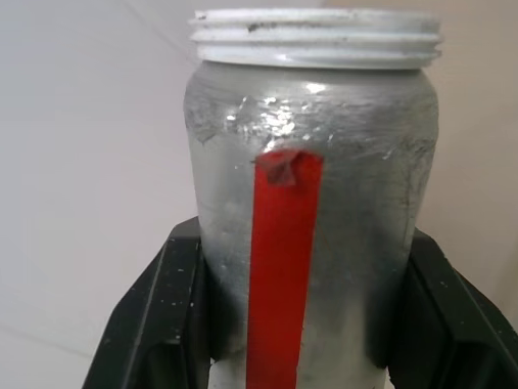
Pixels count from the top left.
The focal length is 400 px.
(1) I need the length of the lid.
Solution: 3.7 centimetres.
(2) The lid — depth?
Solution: 5.6 centimetres.
